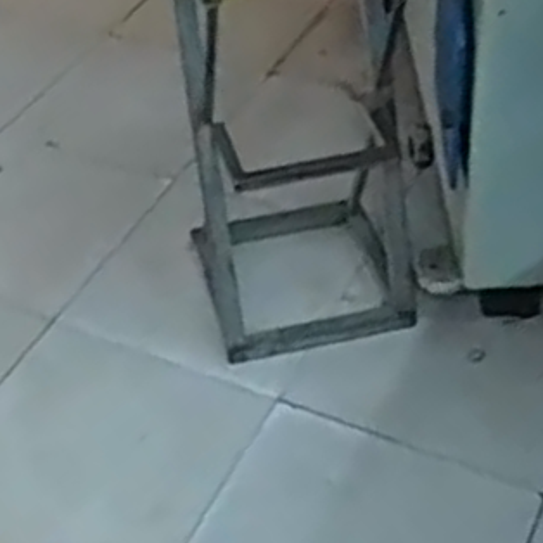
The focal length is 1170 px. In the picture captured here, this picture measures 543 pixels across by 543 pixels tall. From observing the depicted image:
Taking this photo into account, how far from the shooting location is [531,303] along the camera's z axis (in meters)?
1.859

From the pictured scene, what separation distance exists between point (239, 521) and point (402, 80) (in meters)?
0.871

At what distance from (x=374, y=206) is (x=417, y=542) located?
0.621 m

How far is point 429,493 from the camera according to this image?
1.651 metres

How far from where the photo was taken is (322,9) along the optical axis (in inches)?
90.99

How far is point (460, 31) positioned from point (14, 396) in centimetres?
89.8

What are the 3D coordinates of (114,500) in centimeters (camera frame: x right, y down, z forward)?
(-24.9, 36.3, 187.2)

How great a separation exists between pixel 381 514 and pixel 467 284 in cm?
41.9

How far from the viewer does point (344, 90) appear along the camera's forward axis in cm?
237.3

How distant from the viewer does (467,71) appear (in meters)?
1.574

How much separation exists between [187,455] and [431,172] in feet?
1.974

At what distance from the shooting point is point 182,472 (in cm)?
185.5

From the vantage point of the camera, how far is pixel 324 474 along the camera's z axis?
65.66 inches

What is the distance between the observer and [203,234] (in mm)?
1792

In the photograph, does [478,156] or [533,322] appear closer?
[478,156]

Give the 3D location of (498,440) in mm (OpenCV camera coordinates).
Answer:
(315, 234, 1671)

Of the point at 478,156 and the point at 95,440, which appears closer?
the point at 478,156

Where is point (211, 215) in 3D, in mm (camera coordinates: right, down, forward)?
(-91, -85, 1774)

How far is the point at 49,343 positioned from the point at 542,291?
0.782 metres

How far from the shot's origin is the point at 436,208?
74.32 inches

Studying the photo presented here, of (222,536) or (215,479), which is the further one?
(215,479)
